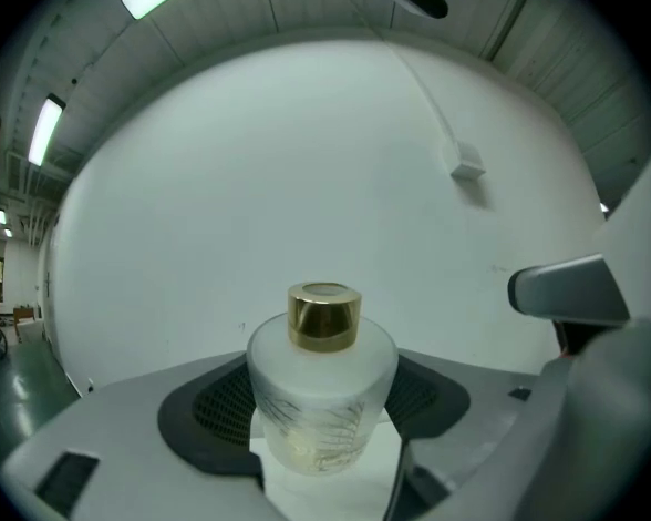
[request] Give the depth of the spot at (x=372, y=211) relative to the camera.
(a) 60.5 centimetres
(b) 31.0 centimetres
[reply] b
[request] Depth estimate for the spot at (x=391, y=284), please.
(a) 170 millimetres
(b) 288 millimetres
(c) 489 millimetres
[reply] b
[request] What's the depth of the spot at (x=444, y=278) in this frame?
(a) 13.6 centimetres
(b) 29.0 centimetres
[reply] b
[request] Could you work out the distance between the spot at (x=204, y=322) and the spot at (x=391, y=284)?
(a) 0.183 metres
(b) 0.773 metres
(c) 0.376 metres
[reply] c
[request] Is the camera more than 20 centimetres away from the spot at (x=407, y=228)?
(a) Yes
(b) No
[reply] a
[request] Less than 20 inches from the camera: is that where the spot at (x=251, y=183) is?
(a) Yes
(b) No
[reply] a
